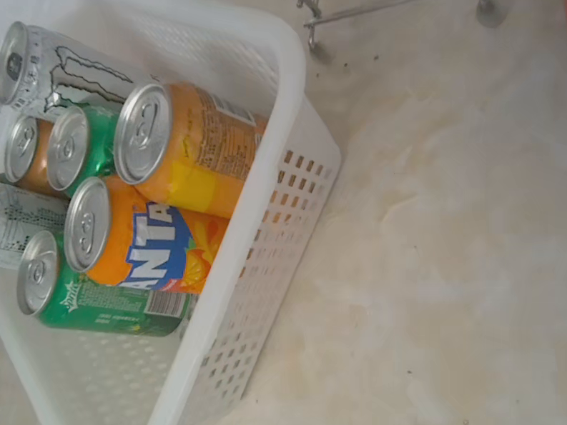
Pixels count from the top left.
Query: So how far away from us is pixel 452,303 in this picture (millimetres)?
Result: 256
Query: Of pixel 289,118 and pixel 355,412, which has the smaller depth?
Result: pixel 289,118
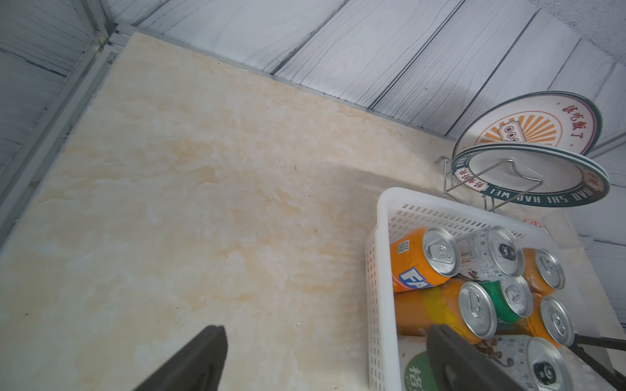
Query: So how far away from us is pixel 462,301 in this picture (millimetres)?
Result: 231
Query: Of pixel 71,330 and pixel 91,74, which has the smaller depth?
Result: pixel 71,330
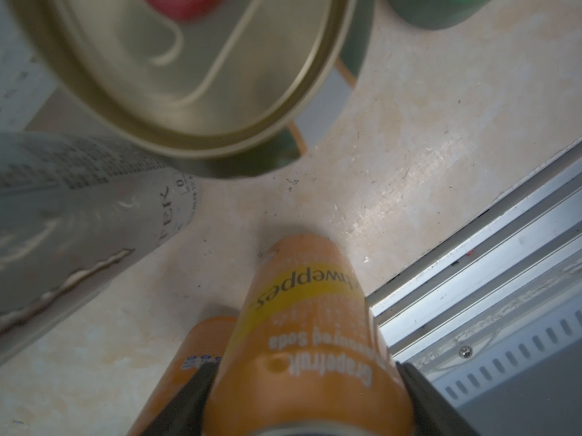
Query: So how far away from us is pixel 478,42 in this picture (millimetres)?
Result: 133
Query: Of pixel 350,366 and pixel 53,387, which has the smaller depth?
Result: pixel 350,366
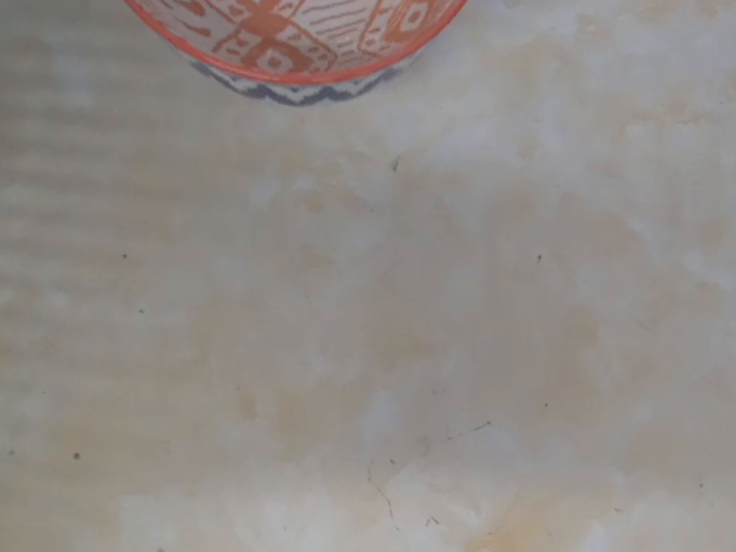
Query: So how far away from us is pixel 454,447 in this picture (millimetres)?
Result: 235
Query: Of pixel 29,515 and pixel 115,126, which has the smaller depth?
Result: pixel 29,515
